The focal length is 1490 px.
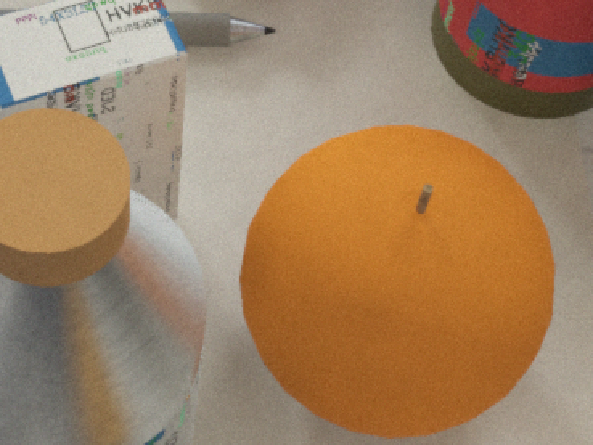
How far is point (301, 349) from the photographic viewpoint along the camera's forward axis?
373mm

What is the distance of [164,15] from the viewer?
378 millimetres

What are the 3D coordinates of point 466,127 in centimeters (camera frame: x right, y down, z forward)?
(5.4, -3.0, 47.5)

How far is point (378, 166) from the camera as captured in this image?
14.80 inches

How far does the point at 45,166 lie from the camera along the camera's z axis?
265mm

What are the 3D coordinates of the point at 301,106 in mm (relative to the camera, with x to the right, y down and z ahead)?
(1, -37, 473)

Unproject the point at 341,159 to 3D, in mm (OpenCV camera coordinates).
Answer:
(11, -16, 381)

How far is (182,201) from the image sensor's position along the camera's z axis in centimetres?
45.2

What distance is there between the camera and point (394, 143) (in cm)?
38.3

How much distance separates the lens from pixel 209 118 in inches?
18.40

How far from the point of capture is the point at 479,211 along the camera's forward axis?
0.372 metres

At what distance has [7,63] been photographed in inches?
14.42
